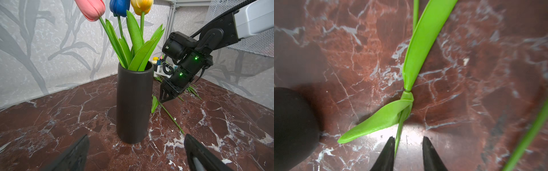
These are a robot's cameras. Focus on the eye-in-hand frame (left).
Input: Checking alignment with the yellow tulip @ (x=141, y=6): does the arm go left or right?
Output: Right
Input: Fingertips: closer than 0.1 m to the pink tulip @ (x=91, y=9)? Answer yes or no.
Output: No
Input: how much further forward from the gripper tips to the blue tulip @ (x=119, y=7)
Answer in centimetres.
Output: 13.1 cm
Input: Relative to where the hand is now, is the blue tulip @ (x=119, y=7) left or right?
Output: Left
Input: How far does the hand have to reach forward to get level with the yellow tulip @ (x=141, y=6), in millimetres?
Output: 117 mm
